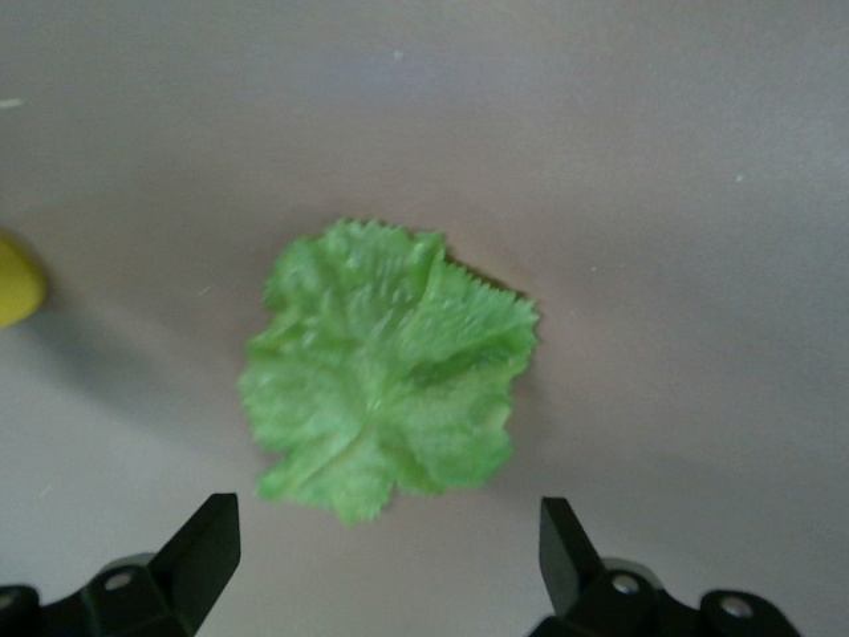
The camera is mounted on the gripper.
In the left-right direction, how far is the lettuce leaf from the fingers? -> 0.005 m to the left
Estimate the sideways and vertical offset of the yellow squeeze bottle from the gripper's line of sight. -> 0.181 m to the left, then 0.071 m up
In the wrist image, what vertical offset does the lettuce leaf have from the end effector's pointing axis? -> 0.041 m up
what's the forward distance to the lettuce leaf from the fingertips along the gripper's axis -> 0.044 m
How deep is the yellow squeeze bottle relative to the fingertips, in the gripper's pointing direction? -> 0.087 m
